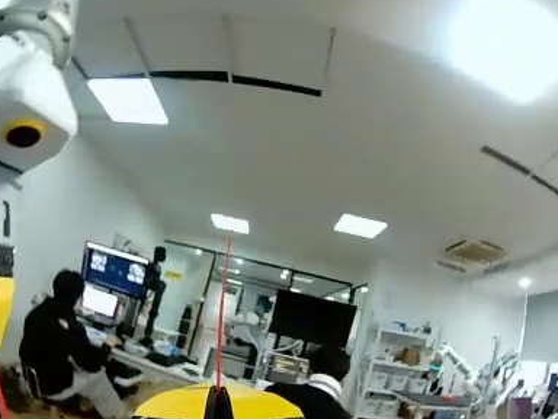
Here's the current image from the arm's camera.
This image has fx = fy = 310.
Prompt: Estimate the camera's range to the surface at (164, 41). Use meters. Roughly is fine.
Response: Depth: 1.63 m.

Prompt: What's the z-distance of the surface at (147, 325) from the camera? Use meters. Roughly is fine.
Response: The depth is 3.01 m.

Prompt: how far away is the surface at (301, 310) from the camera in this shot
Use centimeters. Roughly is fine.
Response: Approximately 215 cm.

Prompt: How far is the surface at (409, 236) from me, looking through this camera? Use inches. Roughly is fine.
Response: 149 in.

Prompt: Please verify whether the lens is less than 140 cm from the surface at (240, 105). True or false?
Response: False.

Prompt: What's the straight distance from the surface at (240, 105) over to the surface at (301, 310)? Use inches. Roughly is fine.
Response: Approximately 62 in.

